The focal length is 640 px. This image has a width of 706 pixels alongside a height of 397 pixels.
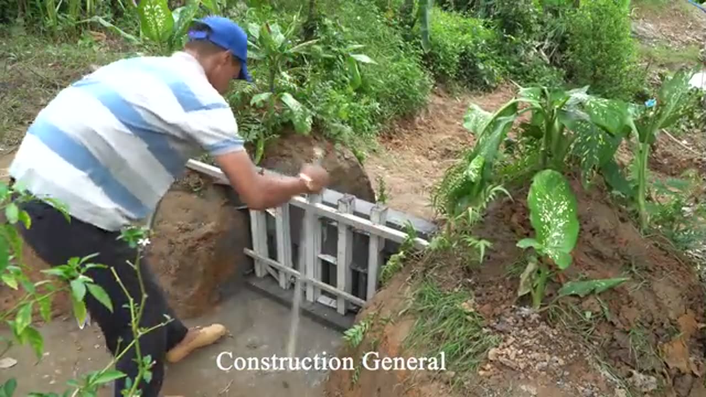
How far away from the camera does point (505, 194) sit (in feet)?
9.00

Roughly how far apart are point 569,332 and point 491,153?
744 mm

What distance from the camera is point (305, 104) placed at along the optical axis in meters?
3.68

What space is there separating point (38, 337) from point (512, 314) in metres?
1.72

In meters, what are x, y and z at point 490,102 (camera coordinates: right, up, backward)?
(1.52, 1.07, -7.14)

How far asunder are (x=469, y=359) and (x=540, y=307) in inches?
13.9

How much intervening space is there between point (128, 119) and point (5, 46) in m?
4.34

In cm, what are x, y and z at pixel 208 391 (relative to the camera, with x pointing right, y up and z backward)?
(-67, -90, -299)

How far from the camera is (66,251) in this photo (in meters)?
2.29

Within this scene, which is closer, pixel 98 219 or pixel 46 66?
pixel 98 219

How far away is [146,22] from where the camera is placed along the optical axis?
3760 millimetres

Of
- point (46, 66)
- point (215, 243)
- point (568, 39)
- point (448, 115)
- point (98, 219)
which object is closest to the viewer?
point (98, 219)

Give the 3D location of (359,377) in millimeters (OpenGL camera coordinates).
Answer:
(27, -751, -2693)

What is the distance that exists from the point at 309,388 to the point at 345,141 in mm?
1407

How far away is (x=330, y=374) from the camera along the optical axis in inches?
115

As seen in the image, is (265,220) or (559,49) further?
(559,49)

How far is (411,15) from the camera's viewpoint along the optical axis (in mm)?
7312

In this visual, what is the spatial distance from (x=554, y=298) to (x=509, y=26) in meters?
6.24

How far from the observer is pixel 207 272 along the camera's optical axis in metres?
3.46

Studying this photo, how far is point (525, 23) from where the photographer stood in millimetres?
8039

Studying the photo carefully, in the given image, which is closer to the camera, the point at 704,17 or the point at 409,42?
the point at 409,42

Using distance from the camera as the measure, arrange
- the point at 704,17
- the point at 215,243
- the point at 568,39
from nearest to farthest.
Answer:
the point at 215,243 < the point at 568,39 < the point at 704,17

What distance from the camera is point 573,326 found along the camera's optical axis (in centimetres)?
244
